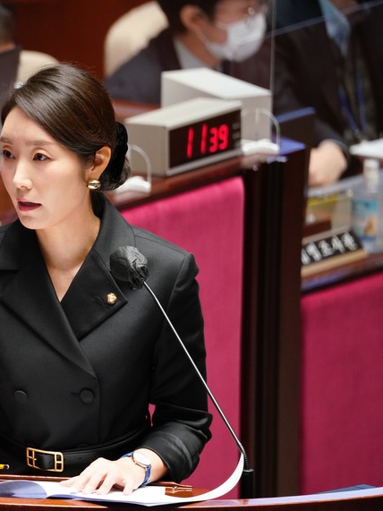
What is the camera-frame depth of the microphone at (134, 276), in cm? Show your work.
Edge pixels: (129, 245), (231, 489)
Real size across the line of sight ~ 38.7 cm
Apparent size = sqrt((231 - 129)**2 + (489 - 245)**2) = 264 px
Focal length ~ 9450 px
Distance from the camera = focal length * real size / apparent size = 9450 * 38.7 / 264 = 1385.3 cm
